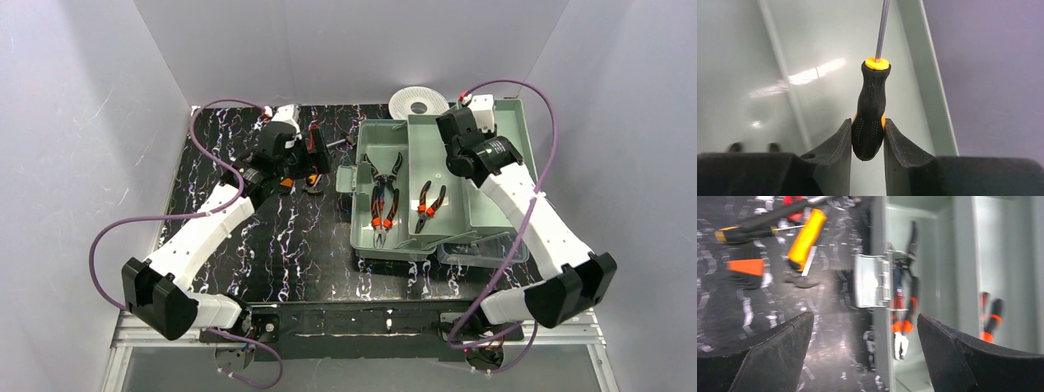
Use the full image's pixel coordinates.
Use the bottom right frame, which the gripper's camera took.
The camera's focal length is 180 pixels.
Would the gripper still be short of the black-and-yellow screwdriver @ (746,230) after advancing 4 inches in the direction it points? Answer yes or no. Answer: Yes.
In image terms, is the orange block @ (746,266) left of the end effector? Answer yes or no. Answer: Yes.
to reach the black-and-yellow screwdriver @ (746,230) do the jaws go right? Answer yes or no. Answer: No.
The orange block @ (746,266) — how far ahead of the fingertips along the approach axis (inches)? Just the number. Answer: 6.0
